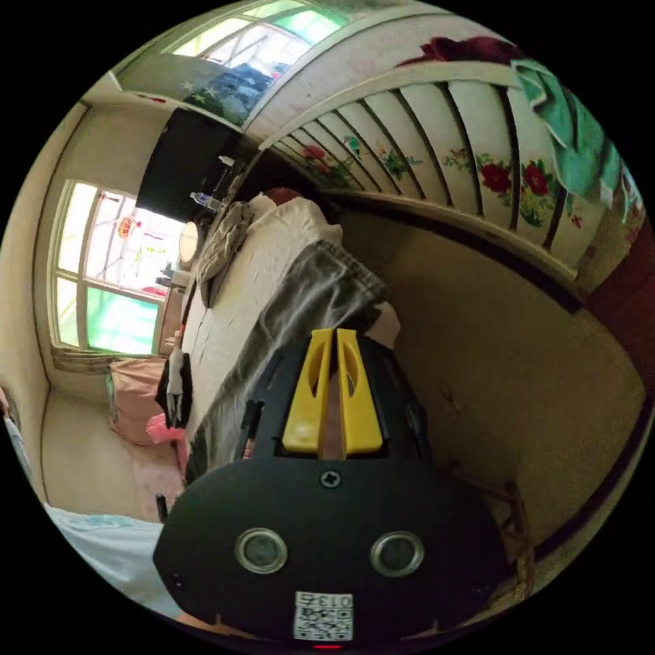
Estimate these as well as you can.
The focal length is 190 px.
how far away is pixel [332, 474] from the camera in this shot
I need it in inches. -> roughly 1.8 inches
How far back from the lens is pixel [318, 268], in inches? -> roughly 11.3 inches
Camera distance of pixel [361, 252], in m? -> roughly 1.450 metres
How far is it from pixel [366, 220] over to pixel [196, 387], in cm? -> roughly 172.4 centimetres
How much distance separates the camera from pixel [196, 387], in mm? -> roughly 790 millimetres
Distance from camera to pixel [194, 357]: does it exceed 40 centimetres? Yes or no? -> yes
